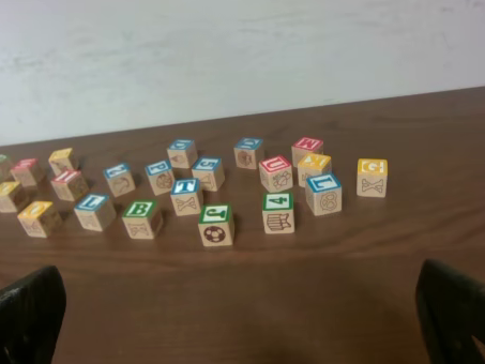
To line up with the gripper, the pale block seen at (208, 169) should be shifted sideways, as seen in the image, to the right.
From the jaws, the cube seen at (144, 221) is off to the left as seen in the photo.
